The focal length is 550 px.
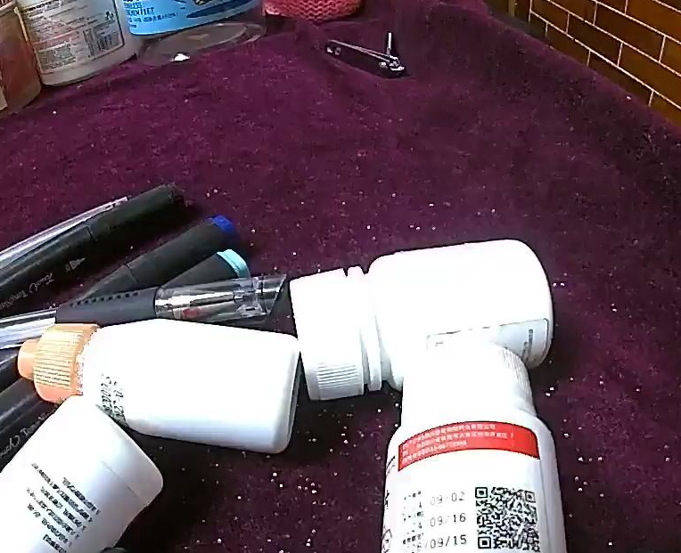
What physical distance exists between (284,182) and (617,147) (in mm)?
124

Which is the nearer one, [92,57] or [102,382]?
[102,382]

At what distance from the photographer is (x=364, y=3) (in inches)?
15.44

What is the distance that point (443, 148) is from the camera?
0.23 m

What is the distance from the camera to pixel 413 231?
18.6 cm

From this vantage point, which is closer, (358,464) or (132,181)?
(358,464)

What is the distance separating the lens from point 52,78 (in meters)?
0.36

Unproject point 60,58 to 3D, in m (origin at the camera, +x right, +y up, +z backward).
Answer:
(-0.206, 0.174, -0.350)

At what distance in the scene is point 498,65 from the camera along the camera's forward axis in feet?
0.76

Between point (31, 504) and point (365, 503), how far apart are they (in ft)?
0.24

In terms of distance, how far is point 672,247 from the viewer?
0.480ft

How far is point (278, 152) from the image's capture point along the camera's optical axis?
0.771ft

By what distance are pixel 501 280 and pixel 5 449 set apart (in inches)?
5.19

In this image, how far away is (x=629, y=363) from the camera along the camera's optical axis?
13.7 cm

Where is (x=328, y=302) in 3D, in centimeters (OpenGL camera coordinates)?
(-0.3, -0.6, -12.5)

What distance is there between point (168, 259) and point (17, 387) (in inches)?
2.34

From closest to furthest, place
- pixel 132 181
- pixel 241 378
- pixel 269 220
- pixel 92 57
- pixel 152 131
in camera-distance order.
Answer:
pixel 241 378 → pixel 269 220 → pixel 132 181 → pixel 152 131 → pixel 92 57

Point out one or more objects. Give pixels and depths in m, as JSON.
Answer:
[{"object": "nail clipper", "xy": [369, 58], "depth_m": 0.300}, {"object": "orange-capped bottle", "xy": [182, 378], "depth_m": 0.111}, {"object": "squat bottle", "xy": [440, 307], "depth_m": 0.120}, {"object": "QR-label bottle", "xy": [476, 512], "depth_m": 0.080}, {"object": "plain white bottle", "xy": [39, 521], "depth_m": 0.084}]
